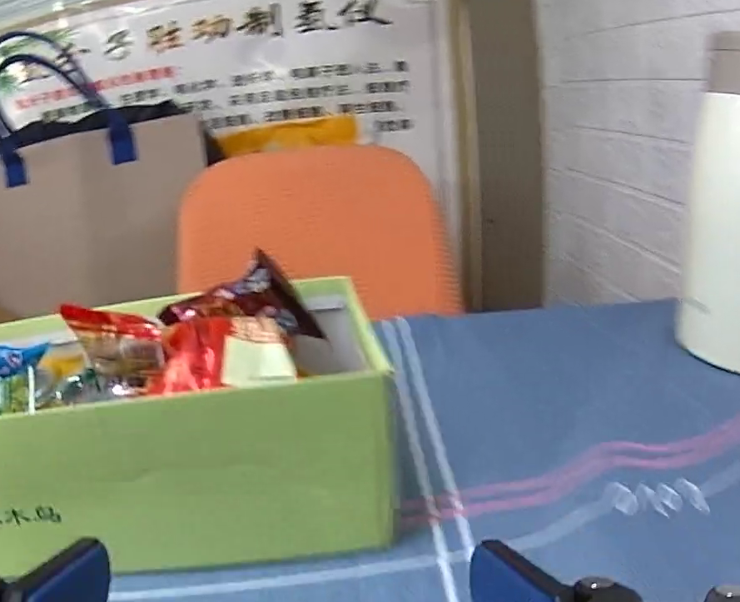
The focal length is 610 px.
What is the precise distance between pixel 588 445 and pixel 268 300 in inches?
8.09

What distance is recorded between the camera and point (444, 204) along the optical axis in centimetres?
117.4

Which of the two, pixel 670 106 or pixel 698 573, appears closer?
pixel 698 573

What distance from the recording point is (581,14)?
87.0 cm

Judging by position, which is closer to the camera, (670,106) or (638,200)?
(670,106)

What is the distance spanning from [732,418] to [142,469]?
0.362 metres

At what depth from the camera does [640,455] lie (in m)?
0.331

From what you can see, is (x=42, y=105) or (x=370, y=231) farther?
(x=42, y=105)

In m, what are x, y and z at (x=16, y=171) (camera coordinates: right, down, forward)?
(-0.535, -0.221, 0.838)

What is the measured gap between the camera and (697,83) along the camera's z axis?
1.996 feet

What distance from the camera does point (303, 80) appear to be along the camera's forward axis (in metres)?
1.076

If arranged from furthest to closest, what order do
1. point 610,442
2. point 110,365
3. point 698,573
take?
point 610,442
point 110,365
point 698,573

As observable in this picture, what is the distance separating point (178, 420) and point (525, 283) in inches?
41.61

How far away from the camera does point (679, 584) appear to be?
230mm

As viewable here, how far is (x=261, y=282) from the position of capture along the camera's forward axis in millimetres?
349

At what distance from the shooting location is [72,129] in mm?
967

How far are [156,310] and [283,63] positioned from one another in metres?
0.810

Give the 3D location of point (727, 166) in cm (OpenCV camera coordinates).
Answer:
(26.7, -11.0, 40.4)

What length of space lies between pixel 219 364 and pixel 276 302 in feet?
0.240

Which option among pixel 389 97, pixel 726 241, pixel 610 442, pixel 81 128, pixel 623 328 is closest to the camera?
pixel 610 442

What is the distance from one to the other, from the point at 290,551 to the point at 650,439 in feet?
0.747

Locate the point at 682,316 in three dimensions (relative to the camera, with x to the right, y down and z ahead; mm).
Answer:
(263, 5, 475)

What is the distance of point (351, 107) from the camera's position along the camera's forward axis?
43.33 inches
